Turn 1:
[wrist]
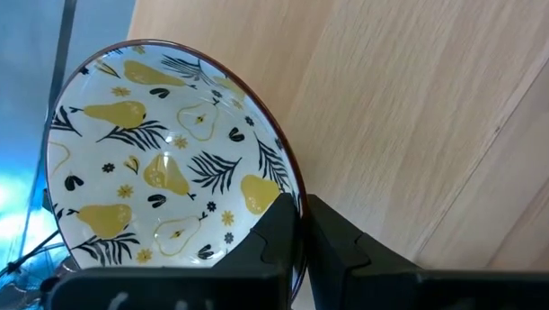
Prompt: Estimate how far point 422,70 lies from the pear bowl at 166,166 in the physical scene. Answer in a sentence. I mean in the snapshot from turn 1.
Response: The real-world distance between the pear bowl at 166,166 and point 422,70 is approximately 0.133 m.

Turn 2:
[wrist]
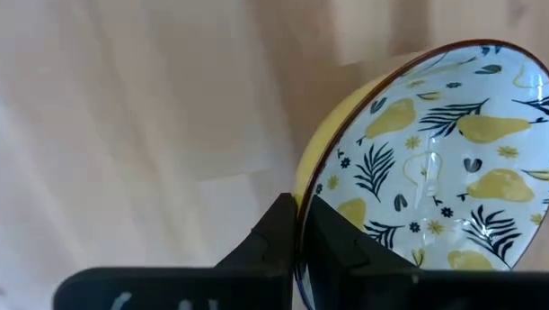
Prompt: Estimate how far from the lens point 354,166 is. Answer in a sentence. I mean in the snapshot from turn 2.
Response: From where the picture was taken, point 354,166 is about 0.132 m away.

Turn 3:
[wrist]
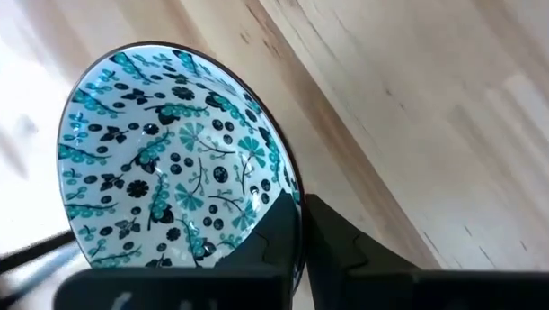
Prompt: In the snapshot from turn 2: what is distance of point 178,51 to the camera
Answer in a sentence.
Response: Point 178,51 sits 0.146 m from the camera.

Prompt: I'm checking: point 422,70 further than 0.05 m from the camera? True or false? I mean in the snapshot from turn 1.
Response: True.

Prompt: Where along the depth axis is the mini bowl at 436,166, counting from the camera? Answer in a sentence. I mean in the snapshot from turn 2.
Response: The distance between the lens and the mini bowl at 436,166 is 0.144 m.

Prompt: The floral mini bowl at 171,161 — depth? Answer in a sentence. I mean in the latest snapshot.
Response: The camera is separated from the floral mini bowl at 171,161 by 0.151 m.

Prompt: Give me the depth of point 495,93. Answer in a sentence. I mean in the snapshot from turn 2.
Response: The camera sees point 495,93 at a depth of 0.122 m.

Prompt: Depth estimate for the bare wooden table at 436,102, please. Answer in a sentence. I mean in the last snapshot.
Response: The distance between the lens and the bare wooden table at 436,102 is 0.153 m.

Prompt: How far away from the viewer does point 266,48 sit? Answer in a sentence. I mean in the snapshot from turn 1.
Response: Point 266,48 sits 0.154 m from the camera.

